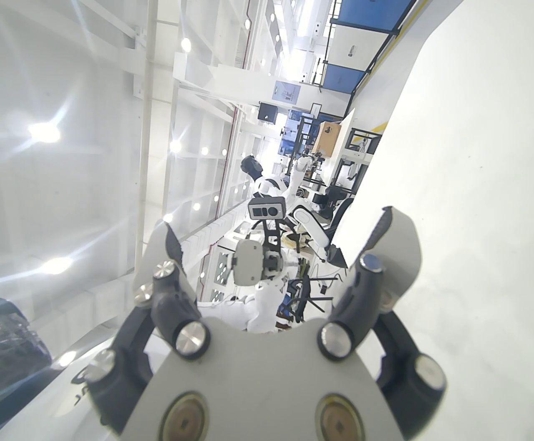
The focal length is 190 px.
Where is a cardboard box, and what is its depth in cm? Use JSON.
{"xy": [328, 130], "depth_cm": 164.4}
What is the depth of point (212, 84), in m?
4.833
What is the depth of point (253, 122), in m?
6.214
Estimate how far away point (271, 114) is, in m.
5.267
